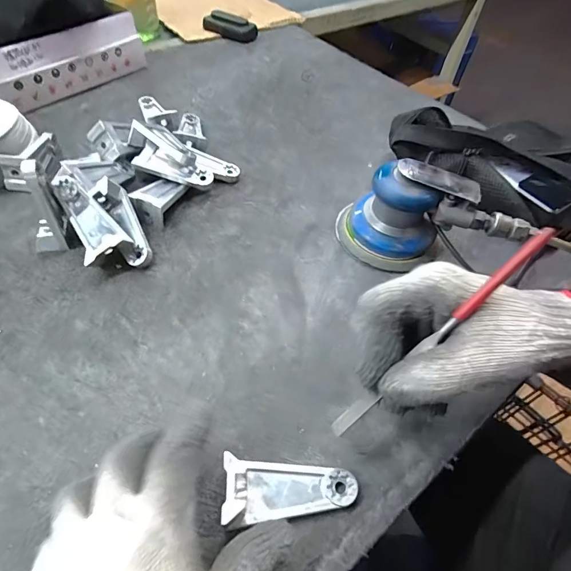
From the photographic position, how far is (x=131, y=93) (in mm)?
613

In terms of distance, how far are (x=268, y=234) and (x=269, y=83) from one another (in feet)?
1.20

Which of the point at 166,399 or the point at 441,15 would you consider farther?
the point at 441,15

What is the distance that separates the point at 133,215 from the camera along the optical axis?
41.3cm

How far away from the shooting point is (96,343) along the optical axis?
1.123ft

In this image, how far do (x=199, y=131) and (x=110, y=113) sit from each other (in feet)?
0.48

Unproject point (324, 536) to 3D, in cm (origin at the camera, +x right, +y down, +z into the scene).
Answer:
(2.7, 17.4, 26.4)

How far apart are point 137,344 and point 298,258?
0.19 meters

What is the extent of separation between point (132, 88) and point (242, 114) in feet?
0.64

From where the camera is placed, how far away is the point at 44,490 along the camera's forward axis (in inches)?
10.63

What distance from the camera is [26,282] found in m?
0.38

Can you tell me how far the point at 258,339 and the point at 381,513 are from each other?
169 mm

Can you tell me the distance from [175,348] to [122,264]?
11.9 cm

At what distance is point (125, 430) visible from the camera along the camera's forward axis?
0.30 metres

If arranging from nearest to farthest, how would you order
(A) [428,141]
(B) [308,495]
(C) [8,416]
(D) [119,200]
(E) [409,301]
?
(E) [409,301] < (B) [308,495] < (C) [8,416] < (D) [119,200] < (A) [428,141]

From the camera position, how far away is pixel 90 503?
203 mm

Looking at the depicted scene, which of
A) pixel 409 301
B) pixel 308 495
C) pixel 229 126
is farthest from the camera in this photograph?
pixel 229 126

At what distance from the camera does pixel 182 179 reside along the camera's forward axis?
45.5 centimetres

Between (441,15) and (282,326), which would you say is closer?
(282,326)

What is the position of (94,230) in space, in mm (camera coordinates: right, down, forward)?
(-197, -56, 393)

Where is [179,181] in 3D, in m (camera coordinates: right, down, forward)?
(-0.127, -0.125, 0.457)

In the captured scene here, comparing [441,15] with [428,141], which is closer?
[428,141]

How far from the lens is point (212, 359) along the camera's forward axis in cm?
34.1
